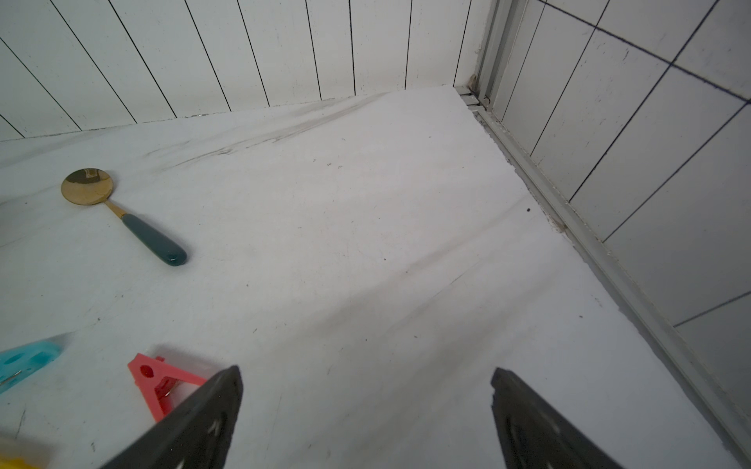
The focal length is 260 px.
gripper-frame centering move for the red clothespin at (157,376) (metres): left by 0.125; down by 0.051
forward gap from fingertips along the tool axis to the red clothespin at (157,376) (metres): 0.040
